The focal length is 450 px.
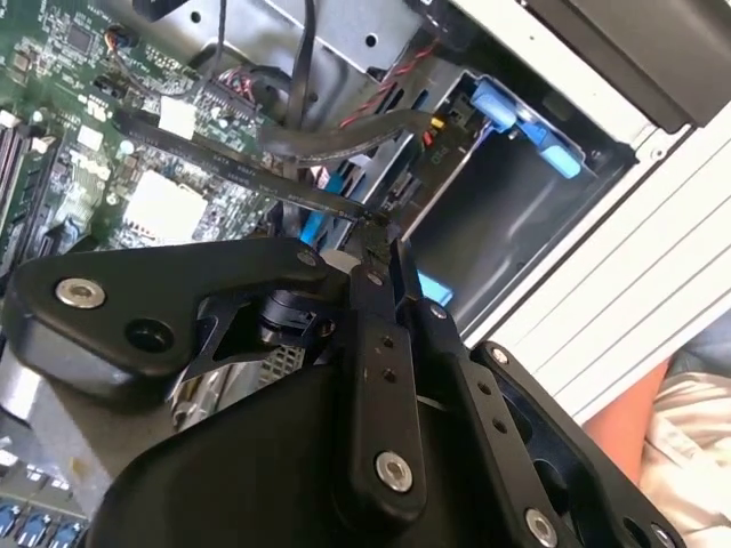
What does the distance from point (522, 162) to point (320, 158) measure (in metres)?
0.141

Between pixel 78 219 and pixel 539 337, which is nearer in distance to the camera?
pixel 78 219

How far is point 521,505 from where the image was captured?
0.066 m

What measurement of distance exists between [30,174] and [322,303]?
27.6cm

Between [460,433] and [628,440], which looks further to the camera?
[628,440]

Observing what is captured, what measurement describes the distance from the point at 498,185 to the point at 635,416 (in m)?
0.536

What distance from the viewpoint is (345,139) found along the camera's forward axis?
0.440 feet

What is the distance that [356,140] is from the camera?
138 mm

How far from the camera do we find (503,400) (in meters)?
0.091

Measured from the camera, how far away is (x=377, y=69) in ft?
0.660

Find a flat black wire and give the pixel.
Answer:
[230, 160]

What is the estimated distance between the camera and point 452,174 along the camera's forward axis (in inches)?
6.89

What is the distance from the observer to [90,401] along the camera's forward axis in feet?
0.211

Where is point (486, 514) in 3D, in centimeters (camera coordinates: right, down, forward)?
(1.8, 3.7, 6.8)

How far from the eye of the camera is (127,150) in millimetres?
290

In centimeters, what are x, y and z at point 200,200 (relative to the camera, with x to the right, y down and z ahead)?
(-11.2, -5.0, 30.6)

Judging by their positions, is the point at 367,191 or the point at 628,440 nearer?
the point at 367,191

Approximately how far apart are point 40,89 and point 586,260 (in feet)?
1.338
